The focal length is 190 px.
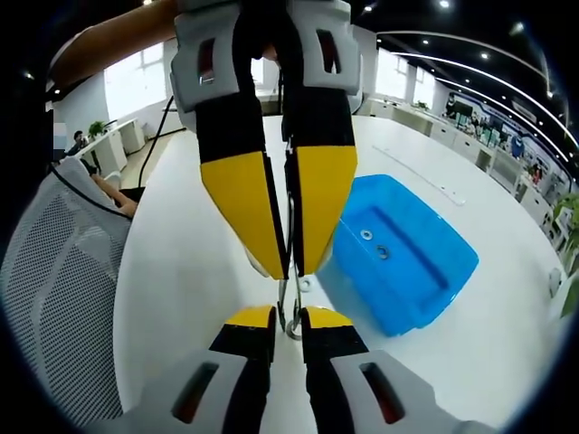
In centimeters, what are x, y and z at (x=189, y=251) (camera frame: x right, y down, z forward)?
(-11.5, 3.4, 19.3)

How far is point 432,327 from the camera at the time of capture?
0.12 meters

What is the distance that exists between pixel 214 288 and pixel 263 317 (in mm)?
97

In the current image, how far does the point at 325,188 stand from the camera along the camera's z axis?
0.06m

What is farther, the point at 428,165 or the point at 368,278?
the point at 428,165

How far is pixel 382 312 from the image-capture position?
0.13m

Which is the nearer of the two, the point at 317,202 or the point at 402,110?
the point at 317,202

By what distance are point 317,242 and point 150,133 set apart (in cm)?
476.0

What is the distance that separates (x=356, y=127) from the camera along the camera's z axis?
25.54 inches

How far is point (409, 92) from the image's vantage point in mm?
3658

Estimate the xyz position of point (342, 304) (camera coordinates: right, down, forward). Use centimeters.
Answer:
(4.5, 7.4, 15.5)

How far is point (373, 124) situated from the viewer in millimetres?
742

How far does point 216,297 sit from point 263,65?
4019mm

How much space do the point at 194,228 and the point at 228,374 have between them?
0.21m

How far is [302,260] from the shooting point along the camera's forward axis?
6.9 centimetres

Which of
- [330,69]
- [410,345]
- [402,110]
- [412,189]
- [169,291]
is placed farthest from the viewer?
[402,110]

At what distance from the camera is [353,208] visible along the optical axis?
0.787ft

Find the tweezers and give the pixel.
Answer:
(281, 303)
